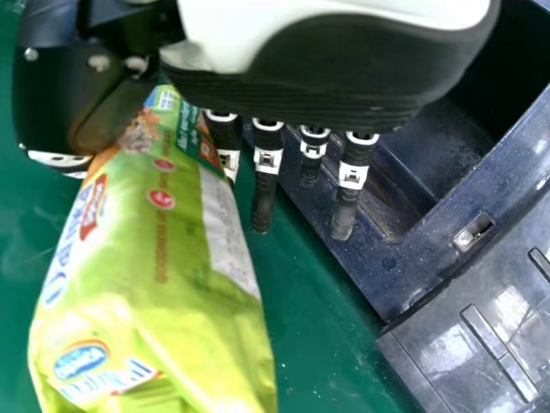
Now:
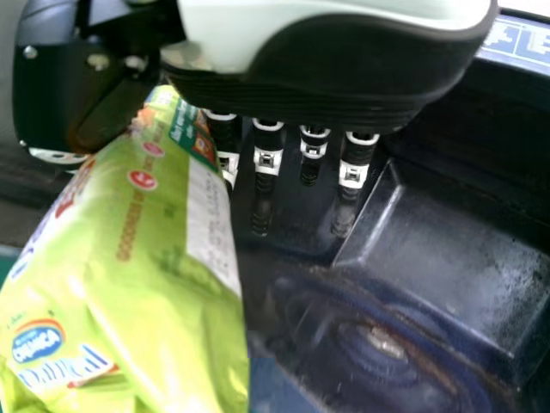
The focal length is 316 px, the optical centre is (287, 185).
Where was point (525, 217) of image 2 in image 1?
[481, 99]
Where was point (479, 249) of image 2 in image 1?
[440, 117]
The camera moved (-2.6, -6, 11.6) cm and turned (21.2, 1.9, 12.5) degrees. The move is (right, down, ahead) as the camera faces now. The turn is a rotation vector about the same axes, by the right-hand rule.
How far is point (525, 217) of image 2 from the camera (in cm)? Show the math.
In image 1: (481, 99)
Lens distortion: too large to triangulate
Depth by eye: about 27.4 cm
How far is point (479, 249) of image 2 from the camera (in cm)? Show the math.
In image 1: (440, 117)
Lens distortion: too large to triangulate
Depth by eye: about 32.1 cm
